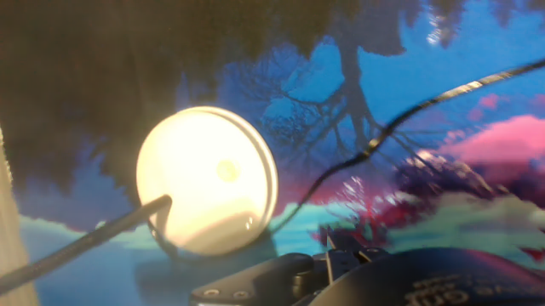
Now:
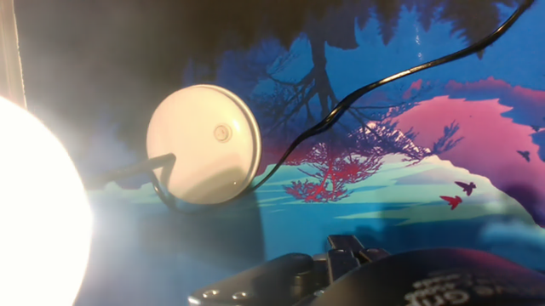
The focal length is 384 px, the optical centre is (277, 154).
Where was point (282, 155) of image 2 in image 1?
[305, 193]
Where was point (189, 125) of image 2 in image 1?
[186, 160]
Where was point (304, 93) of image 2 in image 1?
[331, 115]
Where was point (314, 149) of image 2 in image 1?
[346, 185]
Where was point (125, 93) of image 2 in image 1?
[108, 117]
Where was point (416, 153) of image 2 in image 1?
[488, 192]
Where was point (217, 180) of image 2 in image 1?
[225, 228]
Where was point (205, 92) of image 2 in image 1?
[205, 117]
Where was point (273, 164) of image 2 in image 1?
[294, 204]
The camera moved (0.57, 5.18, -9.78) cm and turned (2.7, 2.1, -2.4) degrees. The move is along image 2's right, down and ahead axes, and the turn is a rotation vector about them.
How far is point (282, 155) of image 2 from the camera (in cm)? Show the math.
In image 1: (305, 193)
Lens distortion: small
With the camera's turn undone = (305, 193) rotated by (-2.7, -2.1, 2.4) degrees = (289, 212)
Parallax in y = 212 − 155 = 57 px
Pixels from centre = 212 − 154 = 58 px
Depth = (focal length × move down − pixels from centre × move ahead) ÷ parallax = (384 × 5.18 − 58 × (-9.78)) ÷ 57 = (1989.12 − (-567.24)) ÷ 57 = 2556.36 ÷ 57 = 44.8 cm
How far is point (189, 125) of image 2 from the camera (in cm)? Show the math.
In image 1: (186, 160)
Lens distortion: small
With the camera's turn undone = (186, 160) rotated by (-2.7, -2.1, 2.4) degrees = (170, 174)
Parallax in y = 174 − 125 = 49 px
Pixels from centre = 174 − 154 = 20 px
Depth = (focal length × move down − pixels from centre × move ahead) ÷ parallax = (384 × 5.18 − 20 × (-9.78)) ÷ 49 = (1989.12 − (-195.6)) ÷ 49 = 2184.72 ÷ 49 = 44.6 cm
